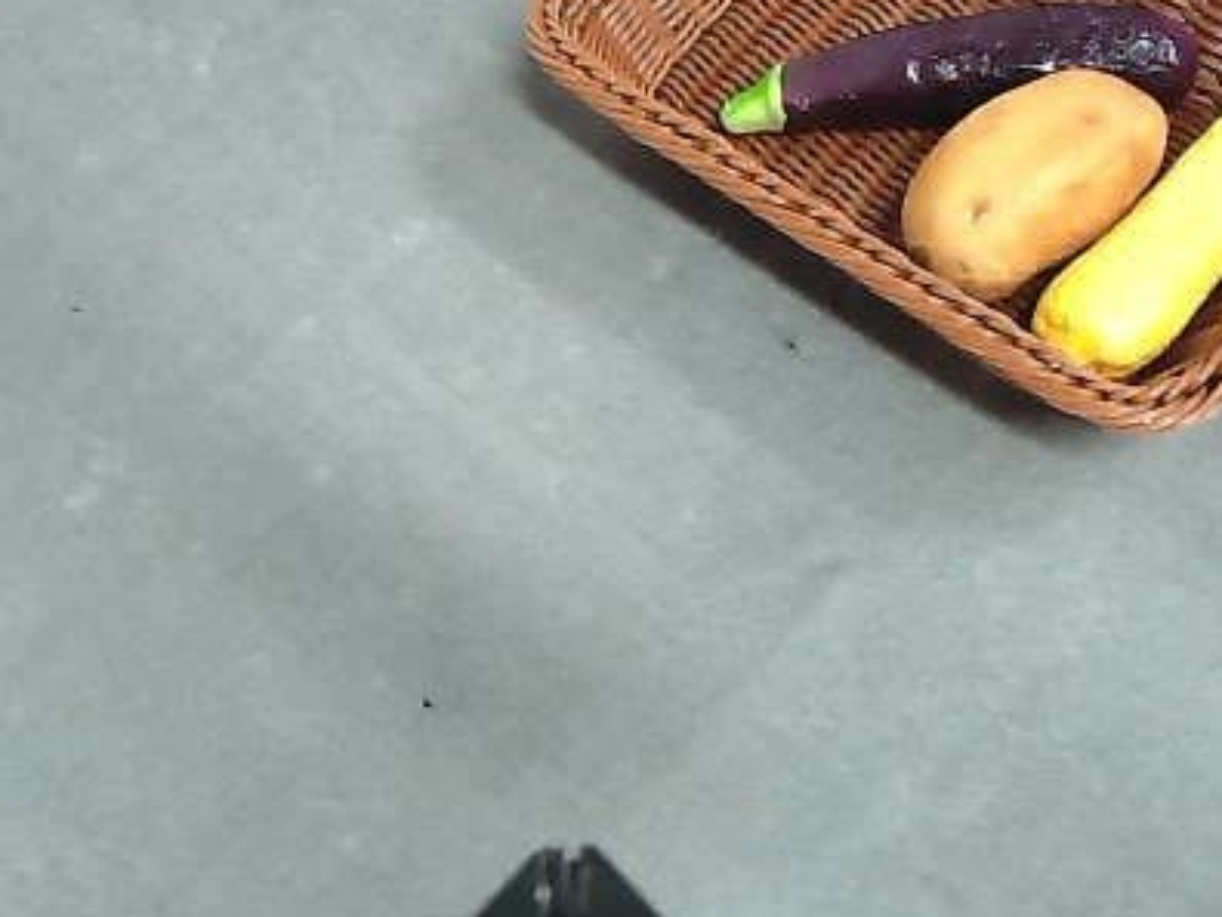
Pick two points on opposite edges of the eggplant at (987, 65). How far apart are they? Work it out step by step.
Physical size: about 15.7 cm
Edges: (754, 84), (1197, 48)
Size in pixels = sqrt((1197 - 754)^2 + (84 - 48)^2) = 444 px
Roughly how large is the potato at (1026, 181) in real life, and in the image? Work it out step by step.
Physical size: about 9.1 cm
Edges: (935, 274), (1124, 84)
Size in pixels = sqrt((1124 - 935)^2 + (274 - 84)^2) = 268 px
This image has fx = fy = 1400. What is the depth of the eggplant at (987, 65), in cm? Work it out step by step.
Distance = focal length * physical size / size in pixels = 1400 * 15.7 / 444 = 49.5 cm
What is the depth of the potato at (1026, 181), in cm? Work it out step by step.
Distance = focal length * physical size / size in pixels = 1400 * 9.1 / 268 = 47.5 cm
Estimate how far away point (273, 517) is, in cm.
53.0
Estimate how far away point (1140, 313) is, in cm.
44.8
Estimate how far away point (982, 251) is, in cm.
47.1
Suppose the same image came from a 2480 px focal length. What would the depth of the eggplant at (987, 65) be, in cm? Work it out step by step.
Distance = focal length * physical size / size in pixels = 2480 * 15.7 / 444 = 87.7 cm
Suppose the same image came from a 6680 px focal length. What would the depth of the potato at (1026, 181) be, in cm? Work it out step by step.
Distance = focal length * physical size / size in pixels = 6680 * 9.1 / 268 = 226.8 cm
